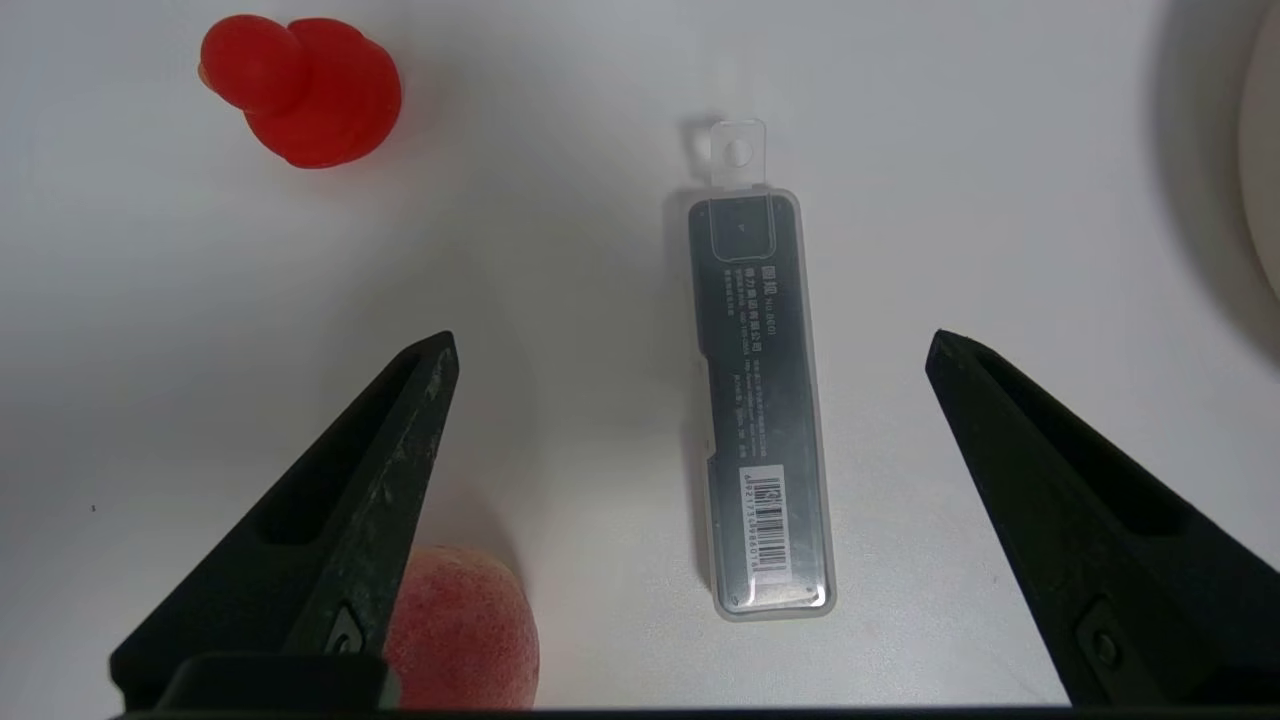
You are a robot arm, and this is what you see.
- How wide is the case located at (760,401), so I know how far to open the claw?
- 33 millimeters
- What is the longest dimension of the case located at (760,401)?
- 159 millimeters
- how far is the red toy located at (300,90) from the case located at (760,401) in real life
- 166 millimeters
